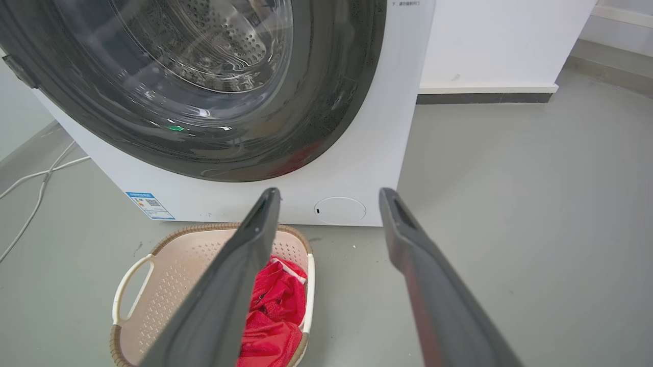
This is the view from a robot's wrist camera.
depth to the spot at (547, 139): 83.1 centimetres
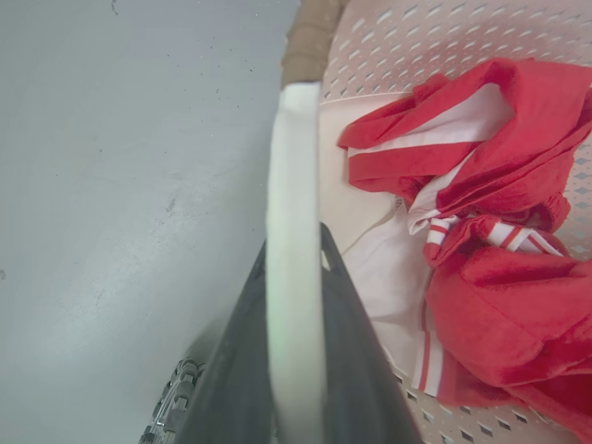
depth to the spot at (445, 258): 19.5 centimetres
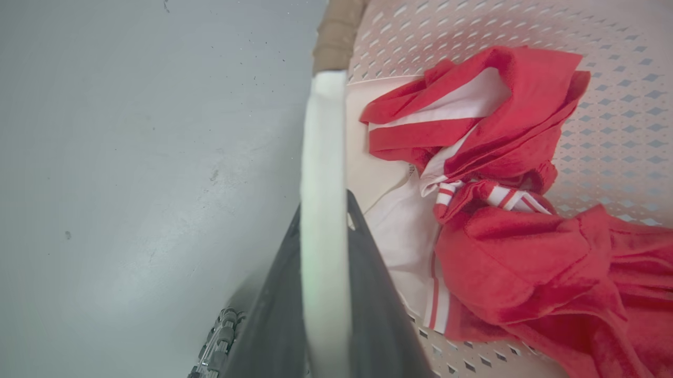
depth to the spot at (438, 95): 20.0 centimetres
